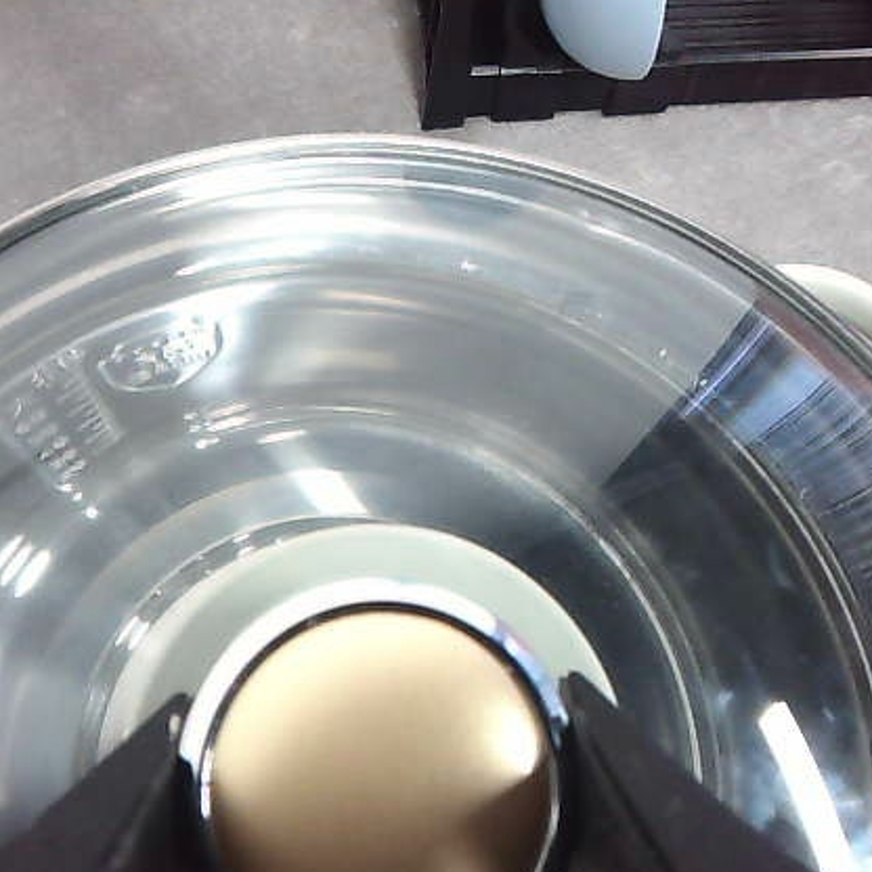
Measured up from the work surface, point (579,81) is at 0.020 m.
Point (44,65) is 0.000 m above the work surface.
